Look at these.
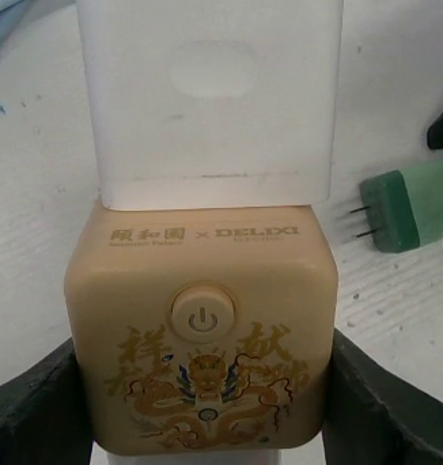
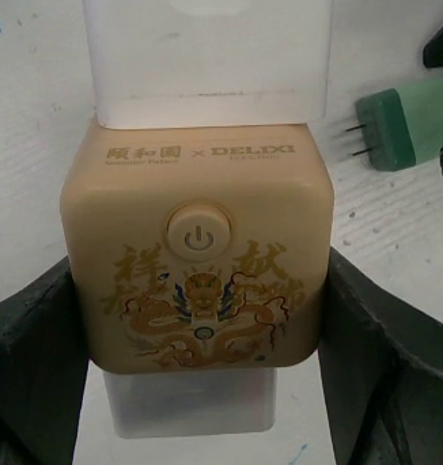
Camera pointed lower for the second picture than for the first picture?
yes
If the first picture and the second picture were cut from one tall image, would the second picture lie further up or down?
down
